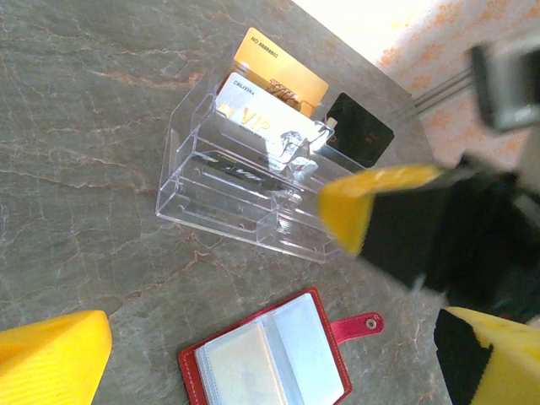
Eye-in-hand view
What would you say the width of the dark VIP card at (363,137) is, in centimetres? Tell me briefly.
4.5 centimeters or so.
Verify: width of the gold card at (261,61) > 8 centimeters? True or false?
false
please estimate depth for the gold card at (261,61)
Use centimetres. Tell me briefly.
Its depth is about 24.6 centimeters.
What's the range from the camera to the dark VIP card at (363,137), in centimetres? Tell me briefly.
Around 32.2 centimeters.
